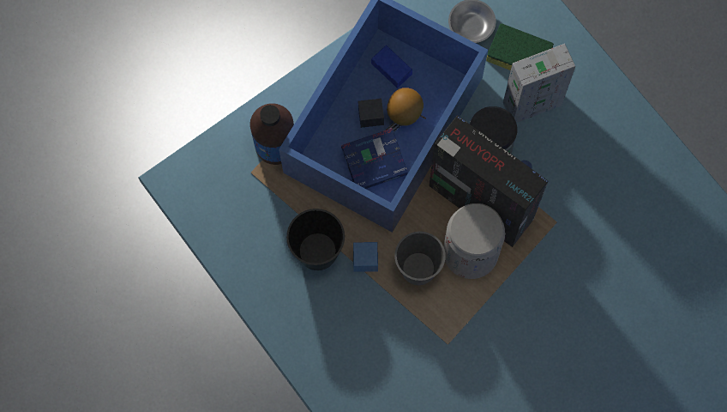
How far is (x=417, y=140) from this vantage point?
237.3 cm

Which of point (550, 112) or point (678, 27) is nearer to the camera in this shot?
point (550, 112)

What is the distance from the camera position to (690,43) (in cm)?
334.7

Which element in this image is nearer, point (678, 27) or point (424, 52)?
point (424, 52)

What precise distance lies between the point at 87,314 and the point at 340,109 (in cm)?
104.4

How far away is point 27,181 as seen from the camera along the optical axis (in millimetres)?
3264

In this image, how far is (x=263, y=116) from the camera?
7.334 ft

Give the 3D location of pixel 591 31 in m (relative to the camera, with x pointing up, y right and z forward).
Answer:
(0.397, 0.520, 3.356)

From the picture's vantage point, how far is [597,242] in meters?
2.330

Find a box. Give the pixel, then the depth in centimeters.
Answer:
[375, 159], 232.7 centimeters

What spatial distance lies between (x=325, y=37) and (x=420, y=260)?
1.154 meters

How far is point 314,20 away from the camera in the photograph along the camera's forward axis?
336.8 cm

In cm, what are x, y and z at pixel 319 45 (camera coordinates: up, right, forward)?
(36.3, -10.0, 335.0)

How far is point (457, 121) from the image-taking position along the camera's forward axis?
7.087ft

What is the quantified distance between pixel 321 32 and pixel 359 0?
0.116 meters

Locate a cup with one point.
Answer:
(419, 257)

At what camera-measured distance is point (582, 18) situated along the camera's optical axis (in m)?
3.365

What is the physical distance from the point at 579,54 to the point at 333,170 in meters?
0.448
